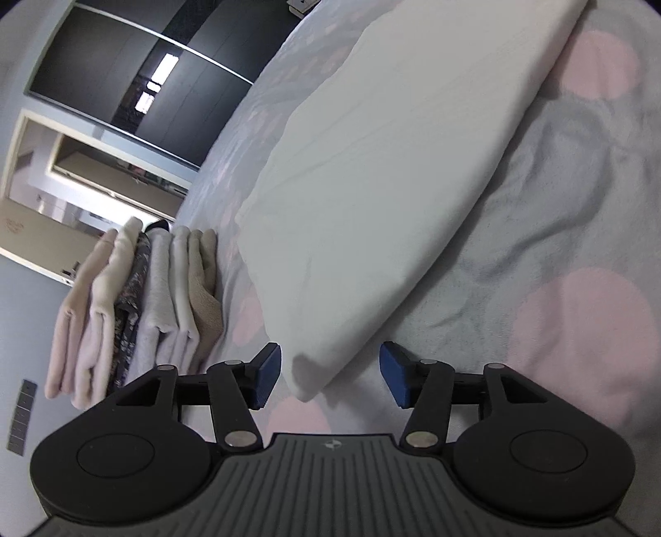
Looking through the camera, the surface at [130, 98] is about 1.64 m away.
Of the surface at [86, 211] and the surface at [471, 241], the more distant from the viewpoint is the surface at [86, 211].
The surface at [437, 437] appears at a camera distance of 0.06 m.
